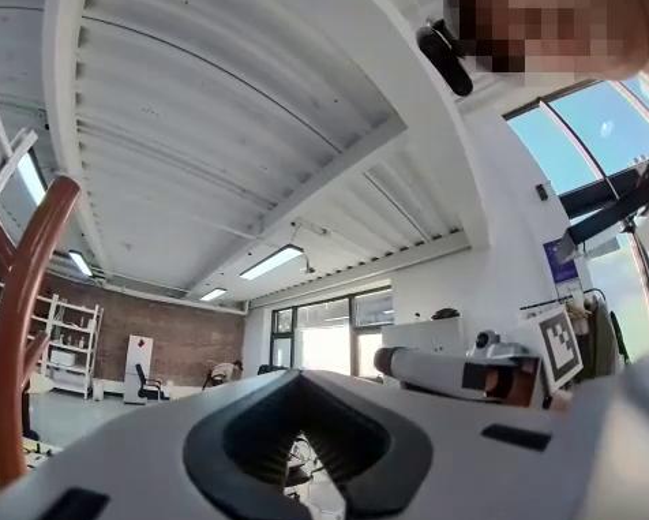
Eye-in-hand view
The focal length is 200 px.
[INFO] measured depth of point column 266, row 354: 4661 millimeters
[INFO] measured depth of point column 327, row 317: 4145 millimeters
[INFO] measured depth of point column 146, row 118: 926 millimeters
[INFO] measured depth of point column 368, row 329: 3515 millimeters
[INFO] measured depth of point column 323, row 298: 4197 millimeters
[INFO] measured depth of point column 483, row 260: 2244 millimeters
